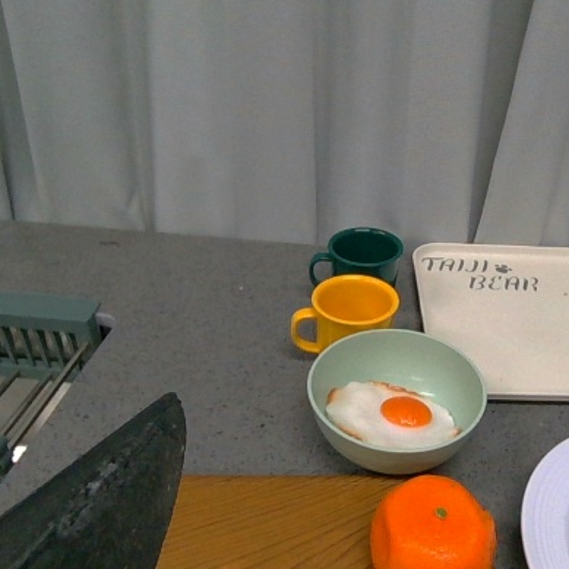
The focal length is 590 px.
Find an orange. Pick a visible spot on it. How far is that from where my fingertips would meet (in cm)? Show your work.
Where the fingertips would meet: pixel (429, 414), depth ≈ 10.2 cm
Orange: pixel (432, 530), depth ≈ 32.1 cm
Forward = object depth − fingertip depth = 32.1 − 10.2 = 21.9 cm
Right of the fingertips ≈ 2.4 cm
Down from the fingertips ≈ 10.4 cm
Total distance = √(forward² + right² + down²) = √(21.9² + 2.4² + 10.4²) = 24.4 cm
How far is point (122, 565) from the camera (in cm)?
7.9
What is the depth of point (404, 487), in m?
0.344
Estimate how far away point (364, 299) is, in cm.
53.6
